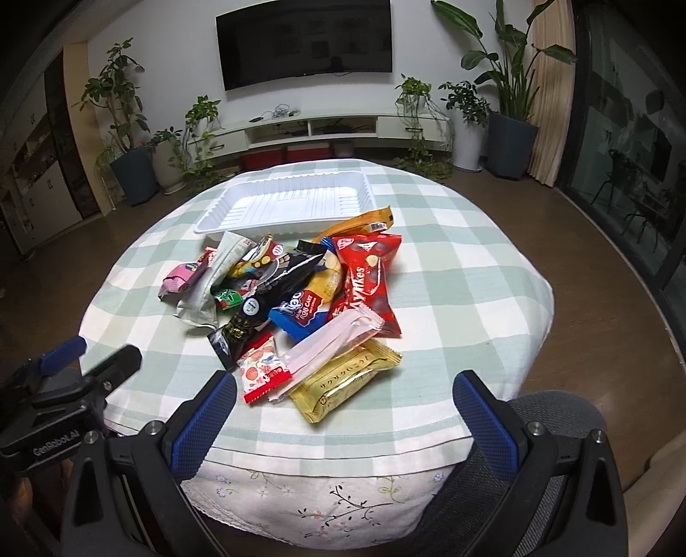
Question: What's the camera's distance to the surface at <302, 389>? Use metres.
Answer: 0.194 metres from the camera.

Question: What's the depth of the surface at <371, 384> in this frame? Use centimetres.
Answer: 21.0 centimetres, roughly.

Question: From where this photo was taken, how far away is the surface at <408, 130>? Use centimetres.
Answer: Maybe 156.8 centimetres.

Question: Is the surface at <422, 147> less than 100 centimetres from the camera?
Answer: no

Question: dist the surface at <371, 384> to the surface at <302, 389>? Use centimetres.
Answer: Just about 5.8 centimetres.

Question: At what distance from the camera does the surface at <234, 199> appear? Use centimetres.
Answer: It's about 46.2 centimetres away.

